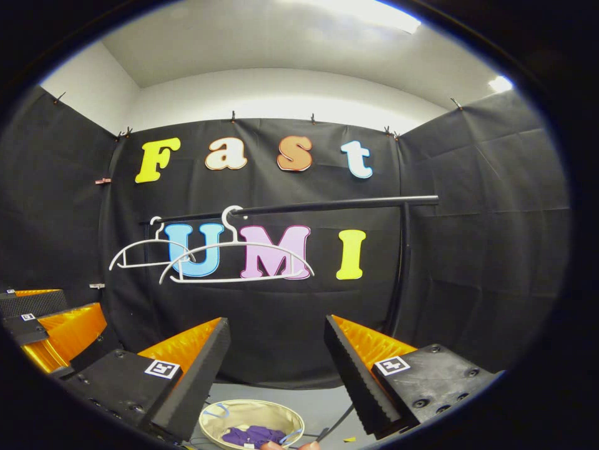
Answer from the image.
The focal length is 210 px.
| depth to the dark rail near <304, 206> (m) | 0.38 |
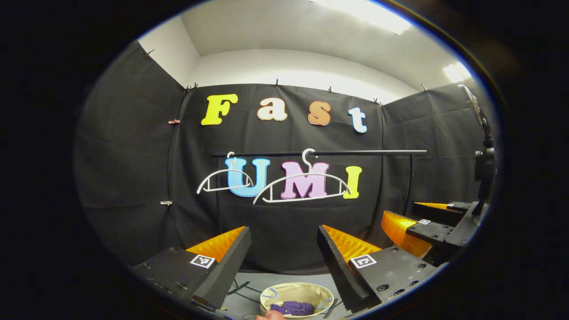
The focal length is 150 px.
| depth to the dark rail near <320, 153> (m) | 0.46 |
